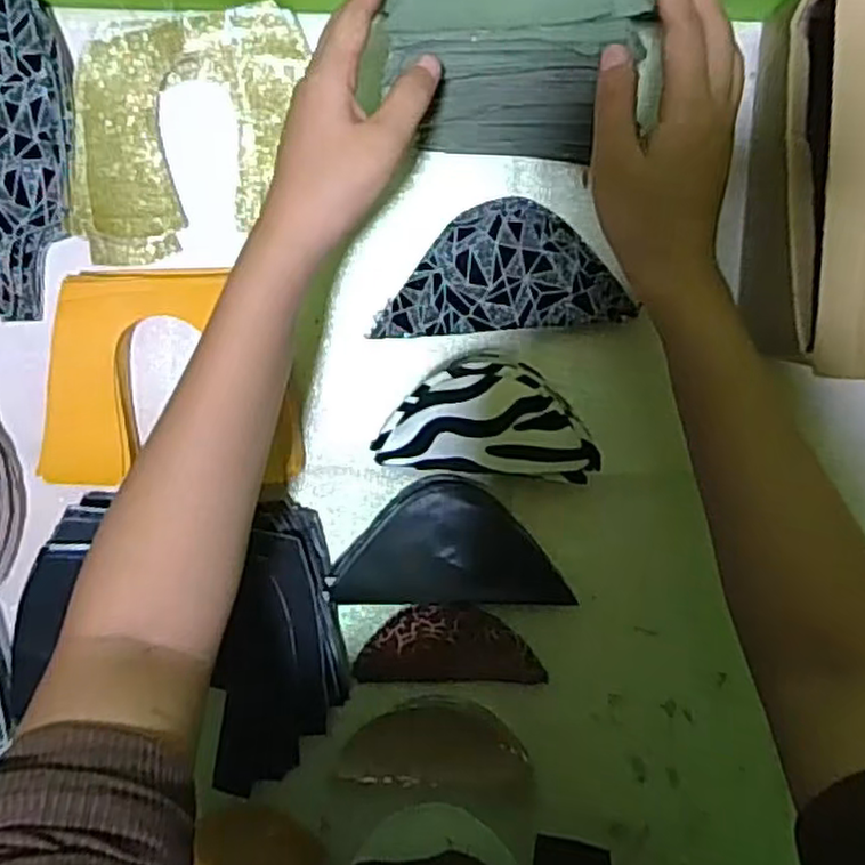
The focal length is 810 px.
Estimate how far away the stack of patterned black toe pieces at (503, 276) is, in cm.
49.3
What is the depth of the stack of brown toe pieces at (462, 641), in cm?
51.8
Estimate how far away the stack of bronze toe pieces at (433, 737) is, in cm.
52.4
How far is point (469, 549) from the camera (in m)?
0.48
